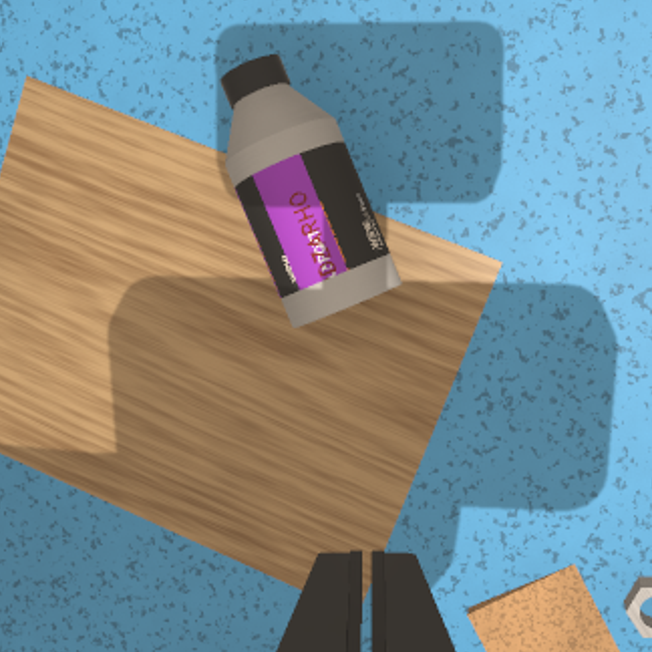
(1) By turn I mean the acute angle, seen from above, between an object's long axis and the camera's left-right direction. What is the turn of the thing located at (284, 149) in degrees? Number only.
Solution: 67
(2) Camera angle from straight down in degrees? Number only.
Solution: 16
